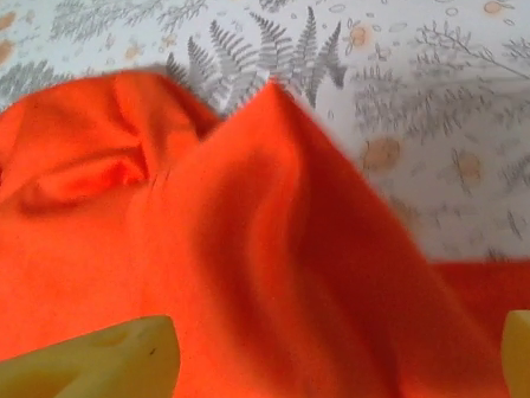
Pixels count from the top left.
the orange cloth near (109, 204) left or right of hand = left
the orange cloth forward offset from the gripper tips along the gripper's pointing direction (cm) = 13.4
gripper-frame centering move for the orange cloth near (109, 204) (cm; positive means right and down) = [-11.5, 4.8]
